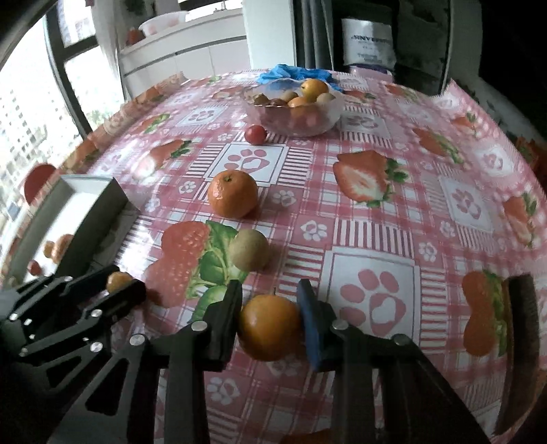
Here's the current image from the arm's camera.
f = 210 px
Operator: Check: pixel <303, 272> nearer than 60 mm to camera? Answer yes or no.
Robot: no
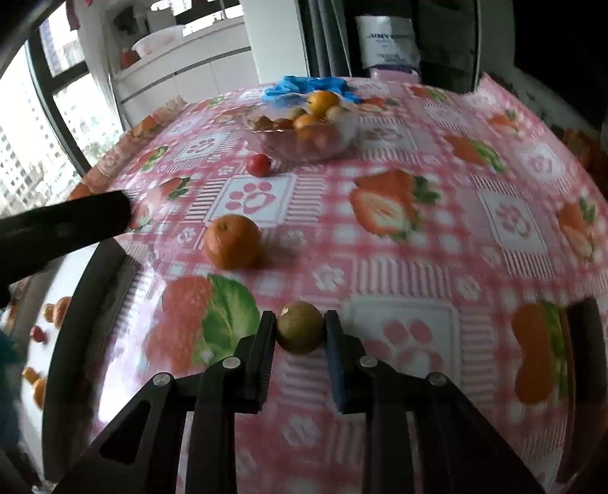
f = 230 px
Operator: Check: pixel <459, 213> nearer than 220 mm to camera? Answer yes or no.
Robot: yes
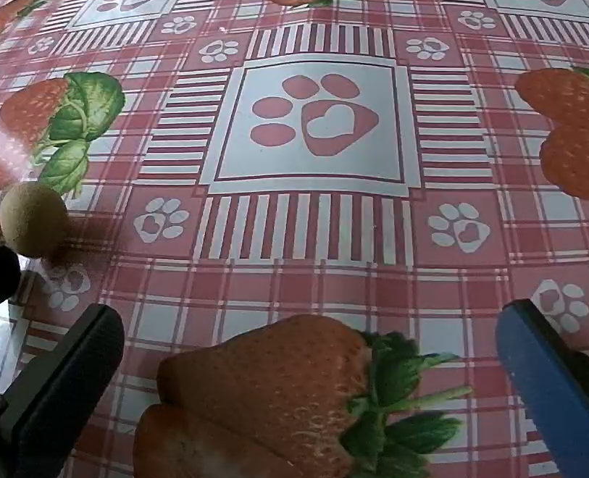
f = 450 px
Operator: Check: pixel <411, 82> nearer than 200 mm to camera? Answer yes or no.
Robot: yes
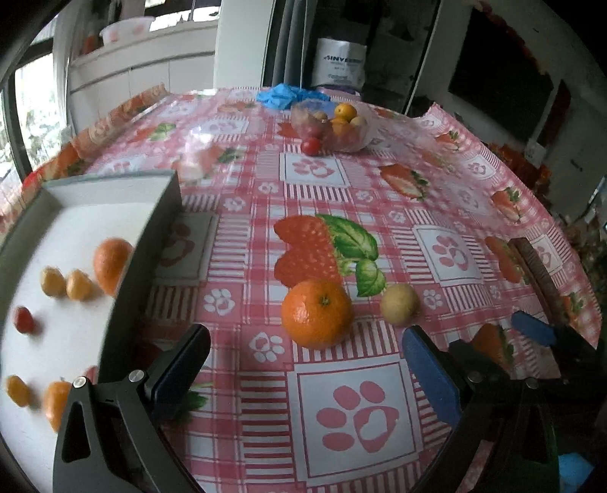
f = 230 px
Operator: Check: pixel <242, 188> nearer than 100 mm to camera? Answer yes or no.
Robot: no
